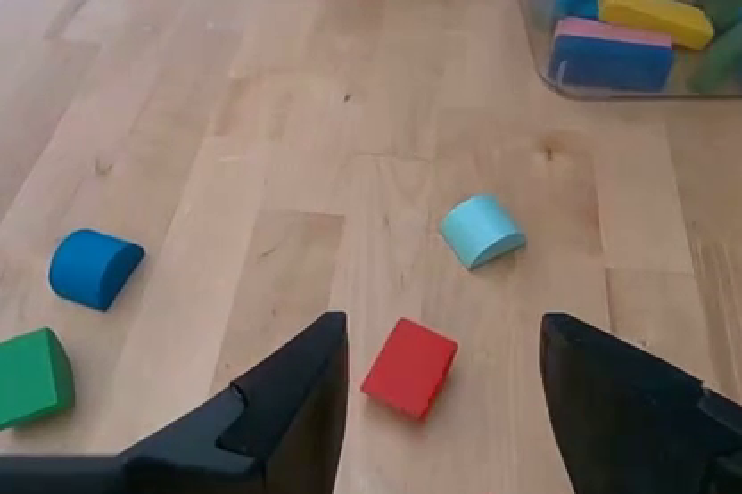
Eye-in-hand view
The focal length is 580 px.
- Does the end effector need a leftward or rightward shift to align with the long green block at (735, 45)? Answer in a sentence.
- To grasp the long green block at (735, 45), the jaws have to slide right.
- To line the hand up with the red block at (407, 375), how far left or right, and how far up or down? Measure in cm. Roughly is fine. Answer in a sentence.
- To line the gripper up with the red block at (407, 375), it should move 0 cm to the left and 8 cm down.
- How much space is there between your fingertips and the green cube at (25, 370)? Measure in cm. Roughly is fine. Answer in a sentence.
- The Euclidean distance from the gripper fingertips to the green cube at (25, 370) is 22 cm.
- How far away along the pointing direction is the red block at (407, 375) from the gripper fingertips? Measure in cm. Roughly is fine. Answer in a sentence.
- Ignoring sideways offset, the red block at (407, 375) is ahead of the fingertips along the gripper's axis by 12 cm.
- Q: lateral offset of the yellow bar from the end effector's fingertips. Measure in cm. Roughly is fine. Answer in a sentence.
- The horizontal offset in the image from the tool tip to the yellow bar is 15 cm to the right.
- camera view, up or down, to get the fingers pointed at the long green block at (735, 45)
Answer in a sentence.
- In the wrist camera frame, the gripper points at the long green block at (735, 45) by going up.
